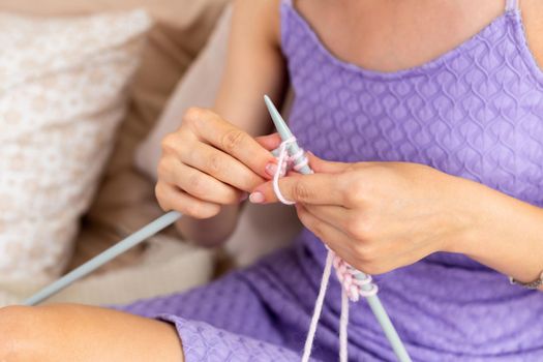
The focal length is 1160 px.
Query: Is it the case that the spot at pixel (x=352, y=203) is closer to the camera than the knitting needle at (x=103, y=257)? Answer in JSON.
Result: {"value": true}
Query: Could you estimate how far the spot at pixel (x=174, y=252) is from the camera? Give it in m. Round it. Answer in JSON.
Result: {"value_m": 1.24}
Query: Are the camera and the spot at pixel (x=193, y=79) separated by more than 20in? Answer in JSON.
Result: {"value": true}
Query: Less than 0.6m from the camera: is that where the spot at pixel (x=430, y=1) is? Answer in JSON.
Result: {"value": false}
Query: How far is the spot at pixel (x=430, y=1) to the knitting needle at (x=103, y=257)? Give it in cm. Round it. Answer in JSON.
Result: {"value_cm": 33}
